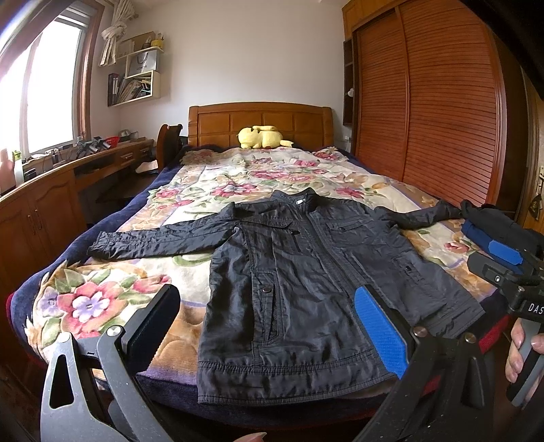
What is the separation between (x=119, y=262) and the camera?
423mm

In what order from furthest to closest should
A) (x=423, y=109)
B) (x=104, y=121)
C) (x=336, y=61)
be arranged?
(x=336, y=61) > (x=104, y=121) > (x=423, y=109)

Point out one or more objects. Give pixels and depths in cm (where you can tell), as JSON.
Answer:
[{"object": "wooden headboard", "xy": [218, 126], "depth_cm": 179.2}, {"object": "yellow plush toy", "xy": [262, 137], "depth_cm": 165.3}, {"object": "floral blanket", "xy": [112, 306], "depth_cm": 28.5}, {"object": "chair", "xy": [168, 143], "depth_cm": 127.6}, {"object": "slatted wooden wardrobe", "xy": [442, 119]}, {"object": "wooden desk", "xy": [51, 190]}]

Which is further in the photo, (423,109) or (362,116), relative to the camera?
(362,116)

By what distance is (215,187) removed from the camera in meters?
0.948

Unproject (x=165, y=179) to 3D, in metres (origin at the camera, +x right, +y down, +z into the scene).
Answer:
(-0.578, -0.276, 1.071)

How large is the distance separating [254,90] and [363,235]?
1.877m

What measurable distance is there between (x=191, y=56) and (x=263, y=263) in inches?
88.10

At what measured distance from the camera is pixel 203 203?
0.771m

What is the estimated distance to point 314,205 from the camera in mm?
696

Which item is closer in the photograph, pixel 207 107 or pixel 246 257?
pixel 246 257

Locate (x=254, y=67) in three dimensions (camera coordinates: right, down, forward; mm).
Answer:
(-121, -1598, 1636)

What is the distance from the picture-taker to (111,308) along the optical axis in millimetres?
279

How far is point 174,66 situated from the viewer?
1514 millimetres

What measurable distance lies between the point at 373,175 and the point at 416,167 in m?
0.324

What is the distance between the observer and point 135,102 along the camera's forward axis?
5.118 ft

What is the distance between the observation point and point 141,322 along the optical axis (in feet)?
0.238

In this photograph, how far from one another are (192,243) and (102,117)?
1.986 metres
